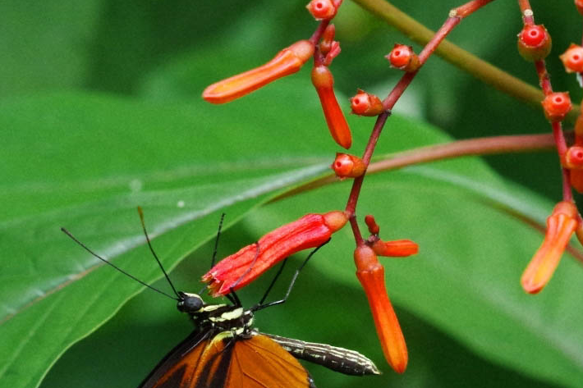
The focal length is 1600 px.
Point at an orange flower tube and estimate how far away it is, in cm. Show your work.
Location: (272, 250)
Edge pixels: (208, 283), (343, 212)
Apparent span = sqrt((343 - 208)^2 + (283 - 212)^2) = 153 px
True span: about 1.9 cm
Distance = focal length * true span / apparent span = 1600 * 1.9 / 153 = 19.9 cm
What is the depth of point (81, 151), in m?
0.28
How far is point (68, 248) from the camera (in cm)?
23.0
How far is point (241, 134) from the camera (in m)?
0.28
